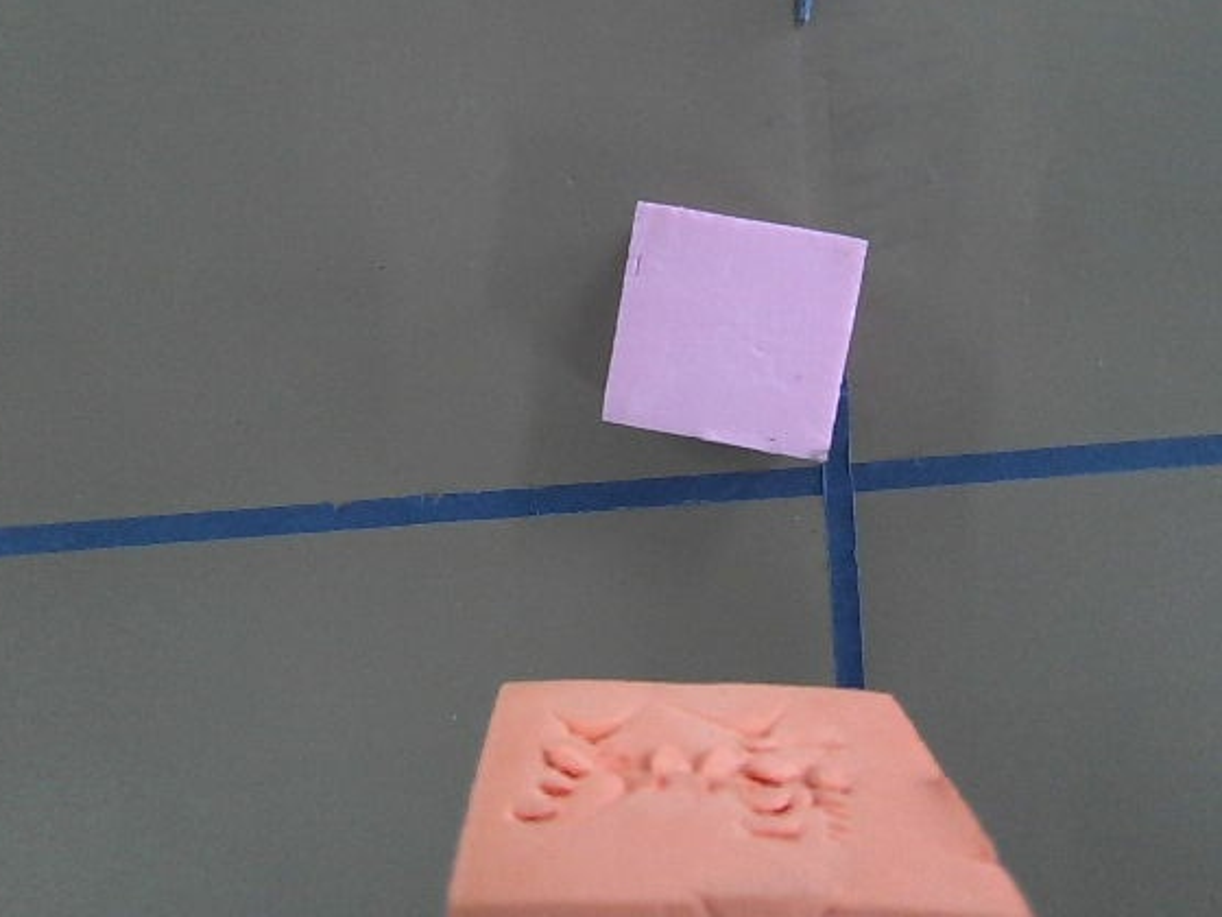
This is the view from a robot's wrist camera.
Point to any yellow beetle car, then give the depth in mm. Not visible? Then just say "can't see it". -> can't see it
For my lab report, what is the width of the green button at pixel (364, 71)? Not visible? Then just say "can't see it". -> can't see it
